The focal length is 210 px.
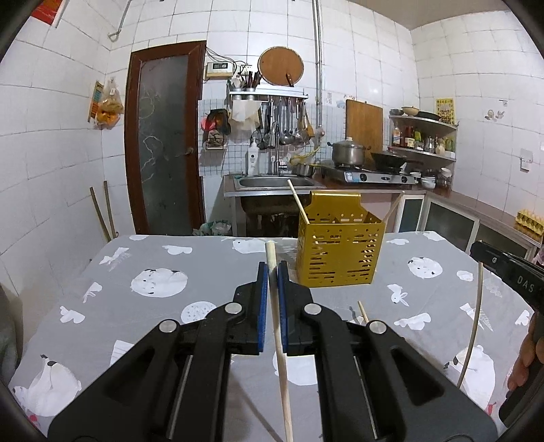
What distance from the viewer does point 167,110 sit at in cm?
131.1

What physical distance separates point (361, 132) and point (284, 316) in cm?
193.6

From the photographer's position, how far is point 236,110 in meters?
1.26

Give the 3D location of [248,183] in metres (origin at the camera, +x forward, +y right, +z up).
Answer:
(1.306, -0.150, 0.206)

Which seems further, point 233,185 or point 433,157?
point 433,157

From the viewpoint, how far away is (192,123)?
1.38m

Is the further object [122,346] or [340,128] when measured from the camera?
[340,128]

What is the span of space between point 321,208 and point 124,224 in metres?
1.76

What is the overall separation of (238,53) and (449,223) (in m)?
2.07

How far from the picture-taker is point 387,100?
162.9cm

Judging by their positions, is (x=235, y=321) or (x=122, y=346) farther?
(x=122, y=346)

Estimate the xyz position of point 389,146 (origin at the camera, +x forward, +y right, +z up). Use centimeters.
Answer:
(176.8, 115.7, 69.5)

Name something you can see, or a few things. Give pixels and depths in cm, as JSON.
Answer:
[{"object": "table", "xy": [112, 299], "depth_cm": 28.0}, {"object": "yellow holder", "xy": [340, 252], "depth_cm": 35.1}]

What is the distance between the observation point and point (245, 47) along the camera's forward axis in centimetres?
124.1

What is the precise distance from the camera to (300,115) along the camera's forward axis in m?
1.48

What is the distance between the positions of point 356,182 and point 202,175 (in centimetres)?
110.7

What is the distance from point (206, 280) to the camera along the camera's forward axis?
379mm

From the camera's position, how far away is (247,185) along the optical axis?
128.3 centimetres
